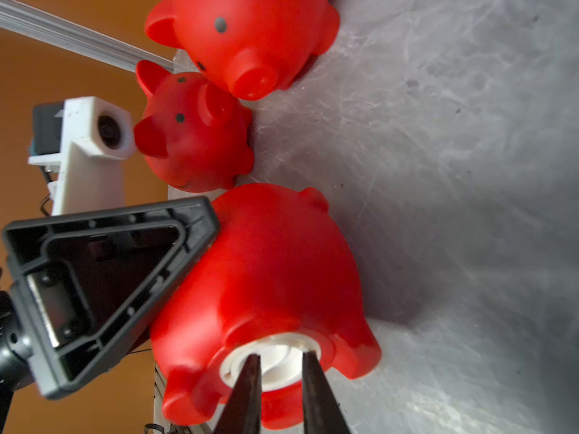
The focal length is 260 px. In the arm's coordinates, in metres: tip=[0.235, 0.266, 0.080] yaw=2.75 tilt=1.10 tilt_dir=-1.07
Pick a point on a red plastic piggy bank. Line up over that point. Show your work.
Red plastic piggy bank: at (267, 298)
Spot straight below the gripper: (337, 353)
Error right in the picture ≈ 0.002 m
Error up in the picture ≈ 0.024 m
Picture right, in the arm's axes = (cos(yaw), sin(yaw)) = (cos(2.75), sin(2.75)) = (-0.924, 0.382)
Picture up, in the arm's axes = (-sin(yaw), cos(yaw)) = (-0.382, -0.924)
Move = error right * picture right + error up * picture up = 0.002 * (-0.924, 0.382) + 0.024 * (-0.382, -0.924) = (-0.011, -0.021) m
Goal = tip + move = (0.235, 0.266) + (-0.011, -0.021) = (0.224, 0.245) m
Distance to move = sqrt((-0.011)^2 + (-0.021)^2) = 0.024 m
Lined up already (within 0.02 m)? 0.024 >= 0.02, so no
